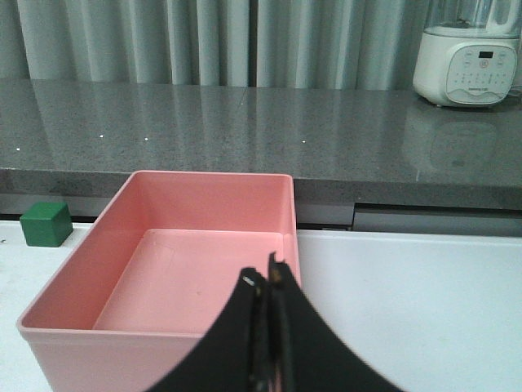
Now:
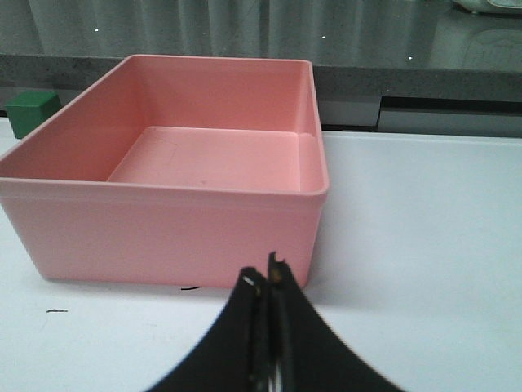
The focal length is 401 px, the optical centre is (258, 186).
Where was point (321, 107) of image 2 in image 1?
[303, 210]
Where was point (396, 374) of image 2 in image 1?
out of view
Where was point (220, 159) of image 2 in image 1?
[213, 265]
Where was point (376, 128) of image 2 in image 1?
[352, 227]
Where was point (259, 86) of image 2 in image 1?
[247, 196]
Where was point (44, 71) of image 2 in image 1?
[55, 183]
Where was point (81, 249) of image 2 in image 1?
[95, 380]
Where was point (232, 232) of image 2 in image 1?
hidden
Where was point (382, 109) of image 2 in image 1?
[356, 211]
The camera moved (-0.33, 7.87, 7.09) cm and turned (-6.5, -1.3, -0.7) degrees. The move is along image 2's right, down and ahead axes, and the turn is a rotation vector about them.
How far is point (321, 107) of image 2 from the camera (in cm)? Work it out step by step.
In image 1: (303, 210)
Lens distortion: small
With the camera's turn undone = (303, 210) rotated by (6.5, 1.3, 0.7) degrees = (312, 165)
Disparity in y = 165 - 107 = 58 px
Pixels from centre = 165 - 186 = -21 px
Depth = (focal length · move down - pixels from centre · move ahead) / disparity = (401 · 7.87 - (-21) · 7.09) / 58 = (3155.87 - (-148.89)) / 58 = 3304.76 / 58 = 57.0 cm
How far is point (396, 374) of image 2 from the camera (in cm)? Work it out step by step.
In image 1: out of view, so can't triangulate
Estimated depth ≈ 26.6 cm
